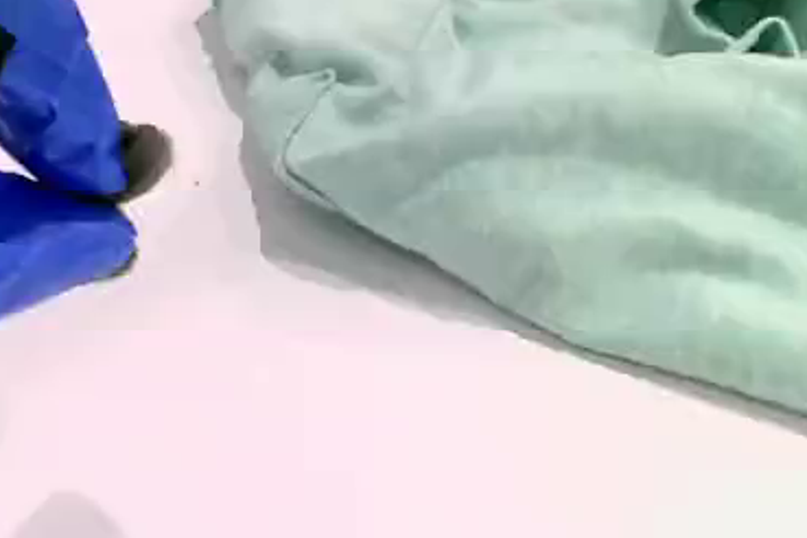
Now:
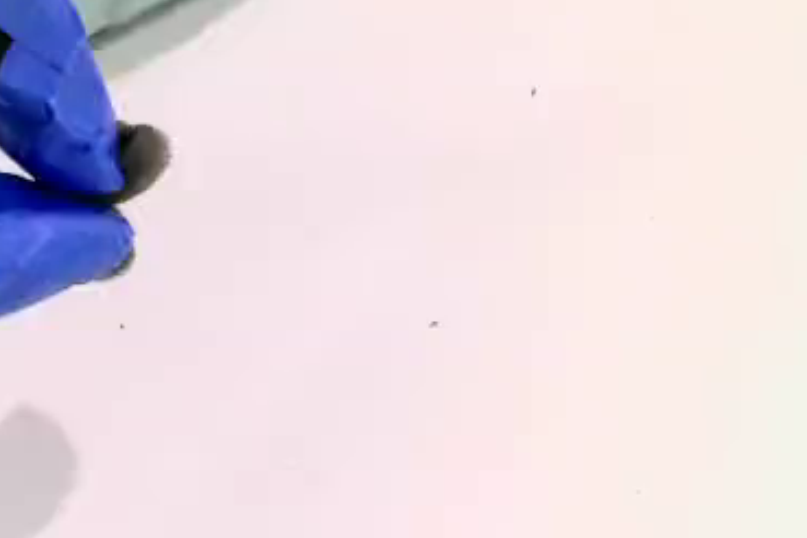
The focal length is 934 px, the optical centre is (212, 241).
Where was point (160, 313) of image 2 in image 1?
out of view
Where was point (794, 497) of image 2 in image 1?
out of view
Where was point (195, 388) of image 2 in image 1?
out of view
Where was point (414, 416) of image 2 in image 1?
out of view
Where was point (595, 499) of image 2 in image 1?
out of view
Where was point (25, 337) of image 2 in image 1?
out of view
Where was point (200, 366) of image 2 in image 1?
out of view
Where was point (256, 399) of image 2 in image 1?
out of view
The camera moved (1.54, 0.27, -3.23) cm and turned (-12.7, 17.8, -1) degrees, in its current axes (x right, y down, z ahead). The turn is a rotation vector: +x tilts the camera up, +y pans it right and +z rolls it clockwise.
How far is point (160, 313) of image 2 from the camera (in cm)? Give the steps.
Same point in image 1: out of view, so can't triangulate
Depth ≈ 17.6 cm
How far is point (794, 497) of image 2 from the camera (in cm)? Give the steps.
Same point in image 1: out of view, so can't triangulate
Depth ≈ 15.7 cm
